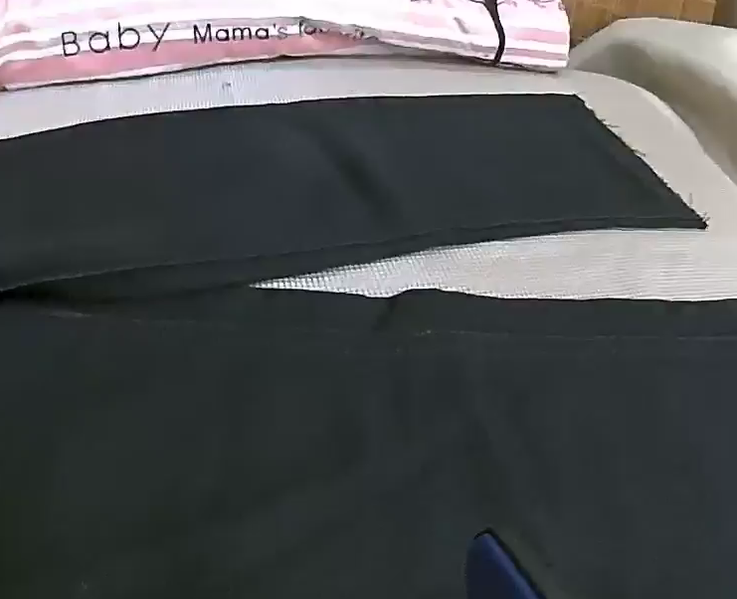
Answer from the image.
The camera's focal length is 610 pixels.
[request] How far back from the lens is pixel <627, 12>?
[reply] 69.0 centimeters
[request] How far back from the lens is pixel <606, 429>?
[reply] 28.2 centimeters
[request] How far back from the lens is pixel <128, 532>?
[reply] 21.2 centimeters
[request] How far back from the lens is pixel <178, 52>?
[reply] 48.4 centimeters
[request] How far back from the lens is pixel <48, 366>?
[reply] 26.0 centimeters
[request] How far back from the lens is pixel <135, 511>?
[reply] 21.9 centimeters
